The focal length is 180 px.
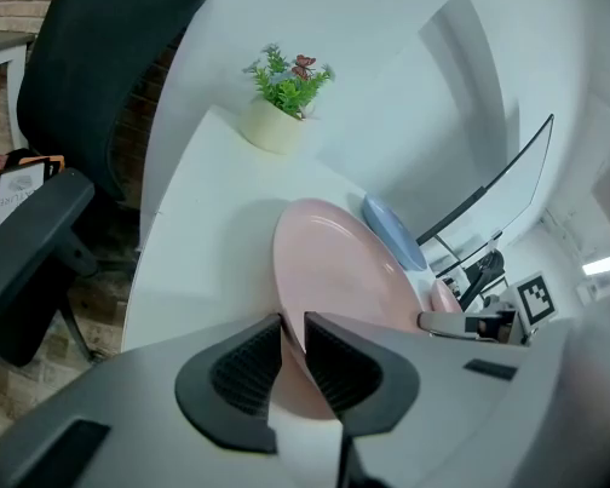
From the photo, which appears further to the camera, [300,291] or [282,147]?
[282,147]

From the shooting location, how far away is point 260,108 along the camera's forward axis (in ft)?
0.823

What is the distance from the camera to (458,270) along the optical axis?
6.052ft

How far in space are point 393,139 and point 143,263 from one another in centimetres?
90.2

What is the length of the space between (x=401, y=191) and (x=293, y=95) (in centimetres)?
93.7

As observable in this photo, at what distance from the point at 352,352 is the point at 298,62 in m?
0.376

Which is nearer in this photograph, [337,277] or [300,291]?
[300,291]

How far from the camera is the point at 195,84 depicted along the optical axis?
0.849 feet

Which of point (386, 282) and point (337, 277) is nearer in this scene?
point (337, 277)

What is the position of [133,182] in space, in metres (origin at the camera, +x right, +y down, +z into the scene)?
(-0.677, -0.232, 0.522)

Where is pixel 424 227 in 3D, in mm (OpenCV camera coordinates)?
(981, -123, 1370)

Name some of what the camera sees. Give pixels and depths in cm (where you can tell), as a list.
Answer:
- potted plant [285, 99]: 24.2 cm
- black office chair [107, 39]

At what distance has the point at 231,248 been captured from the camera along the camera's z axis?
0.146 metres

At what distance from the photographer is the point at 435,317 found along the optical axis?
20.9cm

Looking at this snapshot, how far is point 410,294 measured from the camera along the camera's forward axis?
9.19 inches

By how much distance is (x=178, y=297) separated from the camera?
99mm

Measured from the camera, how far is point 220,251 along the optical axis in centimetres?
13.8

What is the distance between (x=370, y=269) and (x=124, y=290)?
0.822 metres
